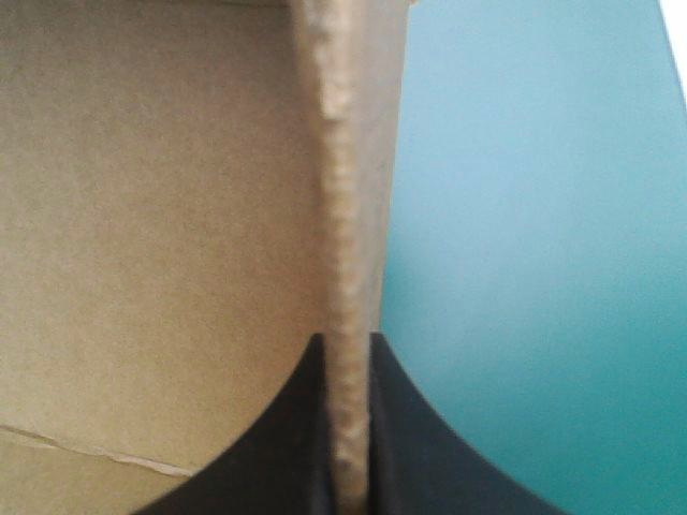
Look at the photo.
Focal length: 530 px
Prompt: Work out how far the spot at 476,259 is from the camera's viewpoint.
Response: About 10.7 in from the camera.

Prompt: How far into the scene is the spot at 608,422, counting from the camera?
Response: It's 10.7 in away.

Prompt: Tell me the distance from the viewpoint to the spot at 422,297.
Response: About 10.7 in.

